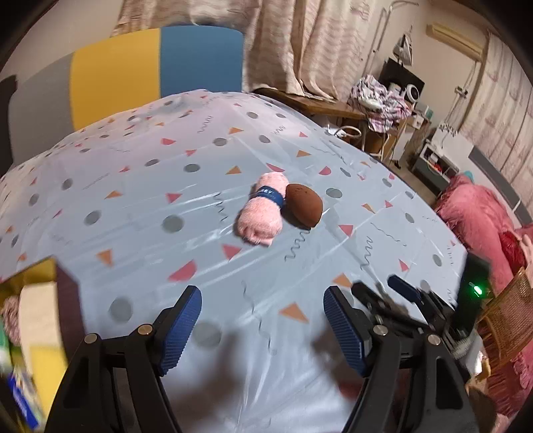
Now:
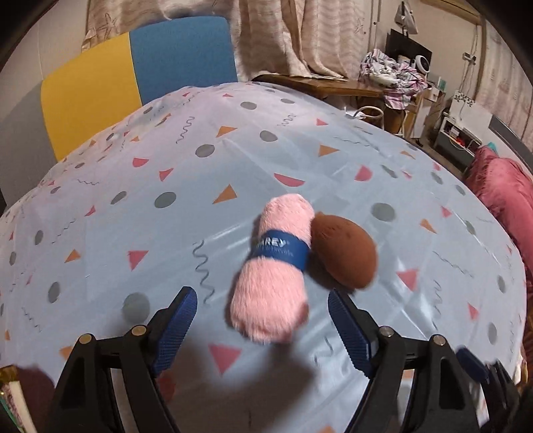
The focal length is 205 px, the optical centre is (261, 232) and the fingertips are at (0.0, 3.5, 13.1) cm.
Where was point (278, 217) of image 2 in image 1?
[268, 181]
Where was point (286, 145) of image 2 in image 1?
[276, 146]
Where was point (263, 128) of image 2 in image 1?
[261, 133]
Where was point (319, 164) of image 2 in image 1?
[296, 162]
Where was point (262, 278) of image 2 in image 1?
[258, 204]
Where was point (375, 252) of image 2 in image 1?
[322, 205]
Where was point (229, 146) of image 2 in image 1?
[237, 142]
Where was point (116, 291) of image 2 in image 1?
[157, 215]
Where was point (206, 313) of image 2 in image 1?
[221, 227]
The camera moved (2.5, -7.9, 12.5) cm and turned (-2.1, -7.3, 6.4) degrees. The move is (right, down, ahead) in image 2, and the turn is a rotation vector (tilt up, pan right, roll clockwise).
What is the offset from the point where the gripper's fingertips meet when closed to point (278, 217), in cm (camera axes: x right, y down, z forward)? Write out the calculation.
Same point in image 1: (268, 181)
Lens distortion: small
With the camera's turn undone = (268, 181) rotated by (2.1, 7.3, -6.4) degrees = (288, 170)
Parallax in y = 170 − 217 = -47 px
Pixels from centre = 170 − 232 = -62 px
Depth = (focal length × move down − pixels from centre × move ahead) / parallax = (205 × (-7.9) − (-62) × 12.5) / (-47) = (-1619.5 − (-775)) / (-47) = -844.5 / (-47) = 18.0 cm
Right of the camera = (x − centre x) × depth / focal length = (278 − 261) × 18.0 / 205 = 1.5 cm
Down from the camera = (y − centre y) × depth / focal length = (217 − 232) × 18.0 / 205 = -1.3 cm
Offset = (right, down, depth) − fingertips = (1.5, -1.3, 18.0) − (0.0, 3.5, 13.1) = (1.5, -4.8, 4.9) cm
If I closed now, would that point be between the fingertips? no
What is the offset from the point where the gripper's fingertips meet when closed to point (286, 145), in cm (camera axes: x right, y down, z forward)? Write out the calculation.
Same point in image 1: (276, 146)
Lens distortion: too large to triangulate
Depth by eye ≈ 28.4 cm
Right of the camera ≈ 3.7 cm
Down from the camera ≈ -13.0 cm
Offset = (right, down, depth) − fingertips = (3.7, -13.0, 28.4) − (0.0, 3.5, 13.1) = (3.7, -16.5, 15.3) cm
If I closed now, would that point be between the fingertips? no
